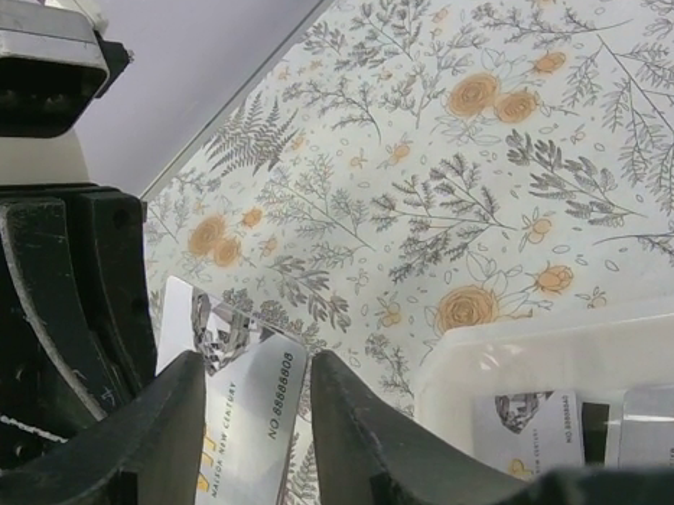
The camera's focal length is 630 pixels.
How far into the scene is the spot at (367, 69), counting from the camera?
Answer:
57.5 centimetres from the camera.
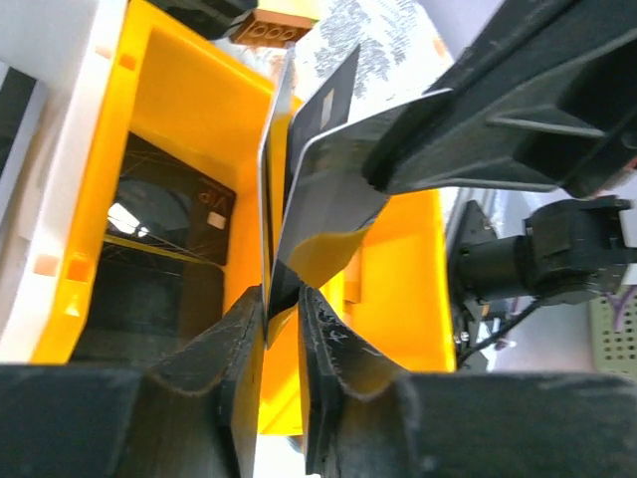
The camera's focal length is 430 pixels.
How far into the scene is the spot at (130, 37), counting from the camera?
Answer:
17.2 centimetres from the camera.
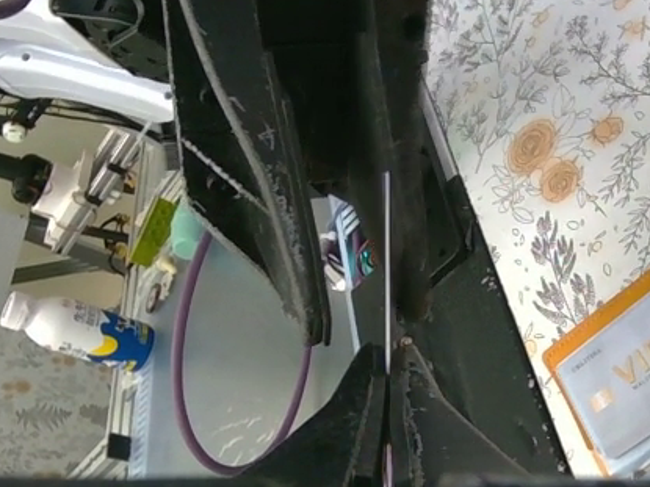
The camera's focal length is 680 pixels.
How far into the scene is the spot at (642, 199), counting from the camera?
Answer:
34.0 centimetres from the camera.
